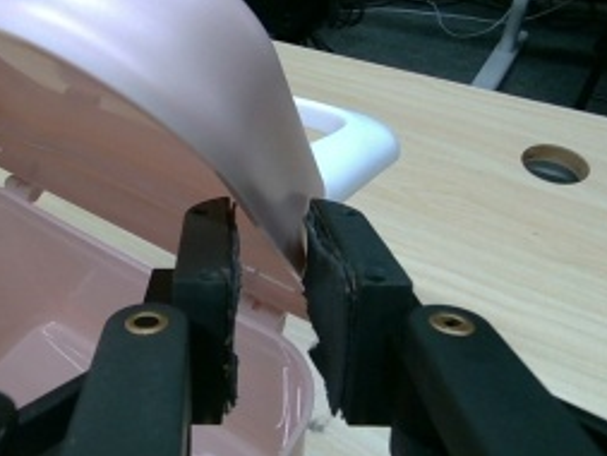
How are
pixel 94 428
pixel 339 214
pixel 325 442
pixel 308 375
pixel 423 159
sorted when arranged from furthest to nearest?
pixel 423 159 → pixel 325 442 → pixel 308 375 → pixel 339 214 → pixel 94 428

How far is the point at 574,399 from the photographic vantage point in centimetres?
32.4

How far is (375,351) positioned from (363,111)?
452mm

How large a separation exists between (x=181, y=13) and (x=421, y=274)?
0.330 m

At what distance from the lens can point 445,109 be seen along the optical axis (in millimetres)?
511

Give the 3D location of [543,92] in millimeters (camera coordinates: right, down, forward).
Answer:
(684, -395, 1611)

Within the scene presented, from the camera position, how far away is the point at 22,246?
0.895 feet

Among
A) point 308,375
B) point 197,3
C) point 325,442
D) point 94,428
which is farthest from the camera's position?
point 325,442

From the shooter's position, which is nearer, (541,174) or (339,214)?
(339,214)

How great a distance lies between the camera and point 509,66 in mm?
1688

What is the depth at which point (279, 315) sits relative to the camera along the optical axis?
202 millimetres

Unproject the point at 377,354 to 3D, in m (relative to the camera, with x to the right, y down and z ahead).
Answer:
(0.010, 0.018, 0.077)

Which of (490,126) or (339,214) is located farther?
(490,126)

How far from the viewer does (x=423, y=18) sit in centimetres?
193.8

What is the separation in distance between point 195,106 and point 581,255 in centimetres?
38.4

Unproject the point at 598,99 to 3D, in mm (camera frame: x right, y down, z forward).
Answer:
(806, -359, 1563)

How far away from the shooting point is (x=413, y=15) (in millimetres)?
1949

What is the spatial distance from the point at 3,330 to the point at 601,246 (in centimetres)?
41.1

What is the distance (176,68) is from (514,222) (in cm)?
38.6

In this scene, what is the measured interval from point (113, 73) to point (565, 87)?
5.866 ft

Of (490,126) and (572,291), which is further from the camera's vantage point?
(490,126)

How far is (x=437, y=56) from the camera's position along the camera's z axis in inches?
69.36

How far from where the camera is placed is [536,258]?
1.287 ft
